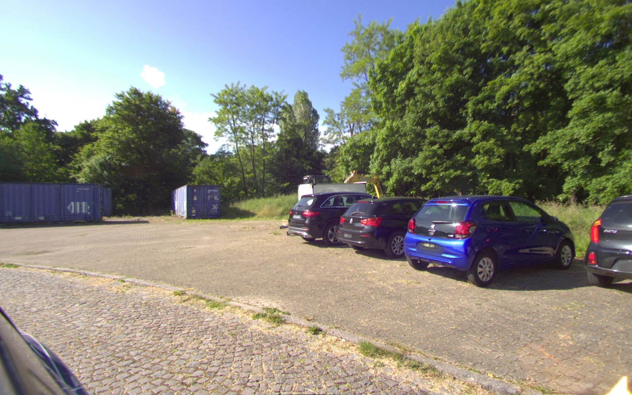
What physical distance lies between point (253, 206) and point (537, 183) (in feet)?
66.1

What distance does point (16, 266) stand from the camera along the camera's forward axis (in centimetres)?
812

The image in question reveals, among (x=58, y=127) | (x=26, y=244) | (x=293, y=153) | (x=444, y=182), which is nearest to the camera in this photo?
(x=26, y=244)

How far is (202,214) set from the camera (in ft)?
82.5

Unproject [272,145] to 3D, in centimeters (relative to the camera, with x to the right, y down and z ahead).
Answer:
(-450, -570, 3805)

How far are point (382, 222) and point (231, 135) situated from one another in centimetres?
3612

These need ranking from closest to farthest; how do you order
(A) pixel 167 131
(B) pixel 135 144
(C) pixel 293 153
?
(B) pixel 135 144
(A) pixel 167 131
(C) pixel 293 153

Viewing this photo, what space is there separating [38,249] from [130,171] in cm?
2594

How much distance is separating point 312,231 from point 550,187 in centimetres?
1598

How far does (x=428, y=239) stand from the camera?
5.92m

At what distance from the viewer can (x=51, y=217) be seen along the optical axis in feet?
68.9

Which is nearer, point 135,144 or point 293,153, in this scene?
point 135,144

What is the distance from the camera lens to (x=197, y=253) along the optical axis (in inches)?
388

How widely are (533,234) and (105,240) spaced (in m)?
14.9

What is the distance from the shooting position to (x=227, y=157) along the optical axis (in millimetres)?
38527

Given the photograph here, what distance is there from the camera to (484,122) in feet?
75.8

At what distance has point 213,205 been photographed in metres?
25.6

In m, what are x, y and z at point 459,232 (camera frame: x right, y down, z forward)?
(2.41, 0.58, 5.33)

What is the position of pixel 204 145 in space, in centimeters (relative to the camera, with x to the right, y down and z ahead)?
(-2099, -974, 6461)

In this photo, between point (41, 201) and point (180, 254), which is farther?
point (41, 201)

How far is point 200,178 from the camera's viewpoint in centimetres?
5102

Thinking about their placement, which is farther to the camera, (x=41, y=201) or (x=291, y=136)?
(x=291, y=136)

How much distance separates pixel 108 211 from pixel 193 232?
19115 mm
